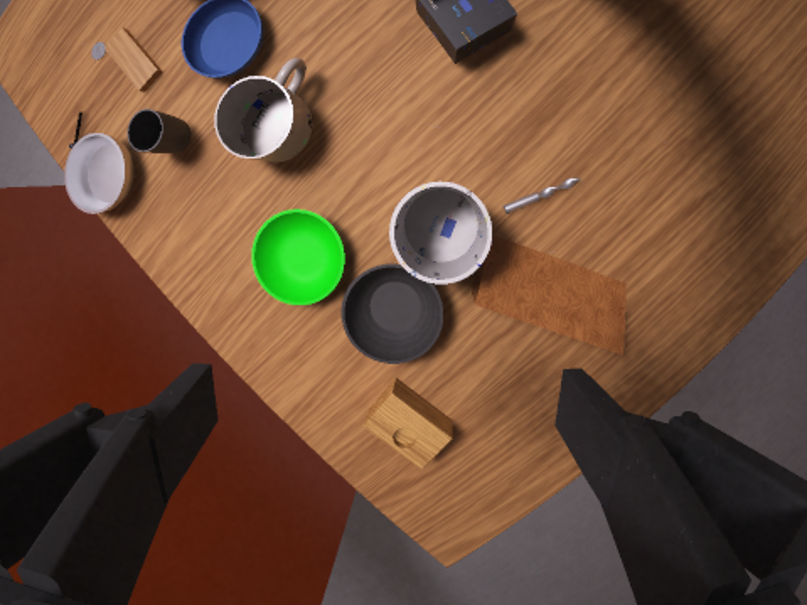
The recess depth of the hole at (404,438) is 10 mm.
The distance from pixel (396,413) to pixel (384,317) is 94 mm.
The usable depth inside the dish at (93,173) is 29 mm.
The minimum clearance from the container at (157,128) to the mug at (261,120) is 57 mm.
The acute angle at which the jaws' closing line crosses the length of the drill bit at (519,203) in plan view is 24 degrees.
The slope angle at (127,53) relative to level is 1 degree.
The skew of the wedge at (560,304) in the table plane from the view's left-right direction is 18 degrees.
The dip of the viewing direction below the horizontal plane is 77 degrees.
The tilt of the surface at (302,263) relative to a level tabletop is 0 degrees.
